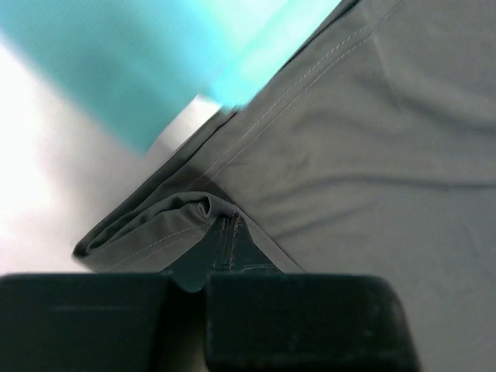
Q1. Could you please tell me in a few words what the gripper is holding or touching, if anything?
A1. Dark grey fabric

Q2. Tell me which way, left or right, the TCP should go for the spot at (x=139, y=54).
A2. left

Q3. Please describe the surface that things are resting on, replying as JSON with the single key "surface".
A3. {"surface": "plain, whitish surface"}

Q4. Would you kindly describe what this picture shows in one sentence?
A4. A close-up view shows a dark gripper at the bottom edge pinching a piece of dark grey stitched fabric, with a turquoise item lying at the upper left on a pale surface.

